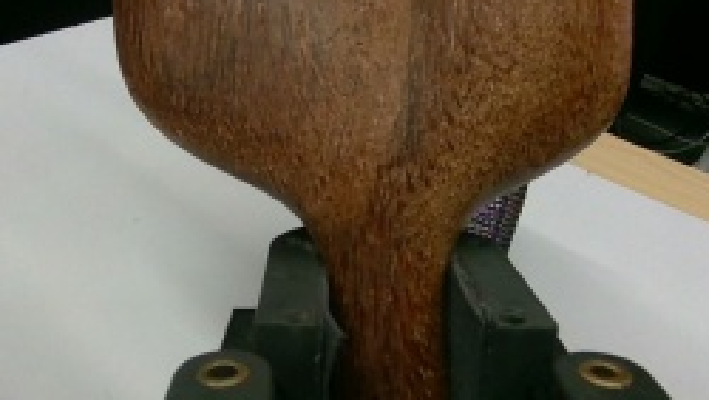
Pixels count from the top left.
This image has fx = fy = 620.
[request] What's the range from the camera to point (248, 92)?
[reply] 7.5 cm
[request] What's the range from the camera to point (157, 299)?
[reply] 27.6 cm
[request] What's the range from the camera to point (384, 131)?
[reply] 7.4 cm
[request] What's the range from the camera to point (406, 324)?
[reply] 7.6 cm
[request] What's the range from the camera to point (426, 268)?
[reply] 7.5 cm
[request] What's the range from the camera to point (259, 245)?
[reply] 31.2 cm
